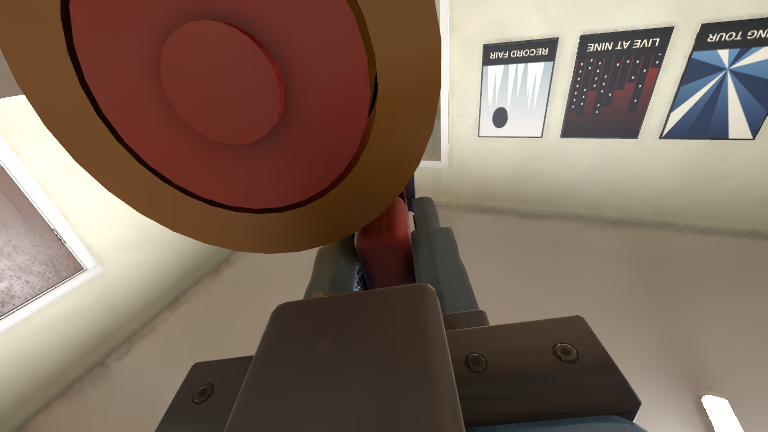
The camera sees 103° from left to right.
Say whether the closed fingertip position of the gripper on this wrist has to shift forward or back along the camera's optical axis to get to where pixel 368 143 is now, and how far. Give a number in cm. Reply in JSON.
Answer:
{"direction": "back", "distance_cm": 7.3}

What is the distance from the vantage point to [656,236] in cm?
208.6

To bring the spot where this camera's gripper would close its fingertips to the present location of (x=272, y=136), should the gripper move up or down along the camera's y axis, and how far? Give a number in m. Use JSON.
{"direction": "up", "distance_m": 0.027}

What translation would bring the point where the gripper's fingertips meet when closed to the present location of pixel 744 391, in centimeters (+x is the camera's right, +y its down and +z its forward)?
(145.2, 70.3, 107.0)

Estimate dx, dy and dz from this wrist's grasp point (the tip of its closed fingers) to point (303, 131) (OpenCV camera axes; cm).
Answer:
(-2.5, -2.8, -7.5)

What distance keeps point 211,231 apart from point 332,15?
75mm

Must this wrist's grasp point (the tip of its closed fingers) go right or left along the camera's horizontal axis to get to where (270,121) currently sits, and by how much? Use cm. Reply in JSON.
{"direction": "left", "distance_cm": 3.2}

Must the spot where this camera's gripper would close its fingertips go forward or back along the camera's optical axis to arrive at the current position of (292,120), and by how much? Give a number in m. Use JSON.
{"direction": "back", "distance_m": 0.076}

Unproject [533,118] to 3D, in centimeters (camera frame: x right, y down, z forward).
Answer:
(103.7, -67.7, 211.4)

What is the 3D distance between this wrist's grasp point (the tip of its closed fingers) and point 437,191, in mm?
2591

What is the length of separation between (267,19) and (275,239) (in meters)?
0.06

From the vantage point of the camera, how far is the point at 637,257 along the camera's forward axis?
1.93m

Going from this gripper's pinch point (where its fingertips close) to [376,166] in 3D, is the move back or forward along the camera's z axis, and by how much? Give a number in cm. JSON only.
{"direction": "back", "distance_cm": 7.0}

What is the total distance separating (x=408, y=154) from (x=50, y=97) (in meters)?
0.10

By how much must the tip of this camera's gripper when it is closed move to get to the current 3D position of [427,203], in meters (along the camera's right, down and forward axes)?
(0.018, -0.011, -0.017)

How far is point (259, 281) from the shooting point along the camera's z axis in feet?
6.95

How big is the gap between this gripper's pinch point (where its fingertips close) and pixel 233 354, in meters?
1.83

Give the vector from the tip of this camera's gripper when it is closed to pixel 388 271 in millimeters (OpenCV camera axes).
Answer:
(-1, 17, -39)

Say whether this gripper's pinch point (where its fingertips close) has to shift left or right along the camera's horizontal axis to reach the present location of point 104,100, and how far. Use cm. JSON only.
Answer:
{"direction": "left", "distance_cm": 7.6}

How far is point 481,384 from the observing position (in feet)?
0.19
